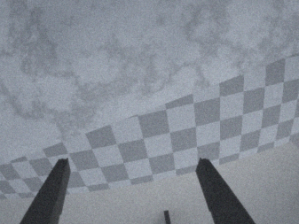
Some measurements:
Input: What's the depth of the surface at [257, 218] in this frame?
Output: 219.9 centimeters
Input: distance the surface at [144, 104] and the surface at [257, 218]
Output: 279.1 centimeters
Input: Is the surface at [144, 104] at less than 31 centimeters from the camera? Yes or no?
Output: Yes
